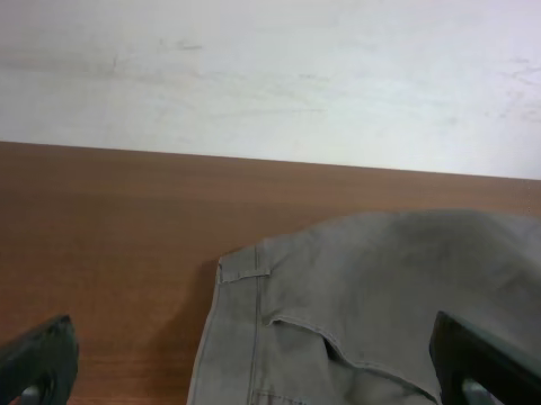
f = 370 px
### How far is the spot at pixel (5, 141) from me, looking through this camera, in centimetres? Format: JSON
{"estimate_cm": 56.3}

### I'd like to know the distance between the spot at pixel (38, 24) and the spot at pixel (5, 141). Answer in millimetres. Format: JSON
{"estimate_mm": 195}

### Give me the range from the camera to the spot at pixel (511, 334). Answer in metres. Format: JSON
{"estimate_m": 0.356}

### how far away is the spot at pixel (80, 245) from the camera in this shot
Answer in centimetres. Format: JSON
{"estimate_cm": 37.8}

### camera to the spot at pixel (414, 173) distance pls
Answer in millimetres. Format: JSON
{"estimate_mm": 666}

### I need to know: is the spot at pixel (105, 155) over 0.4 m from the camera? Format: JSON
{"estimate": true}

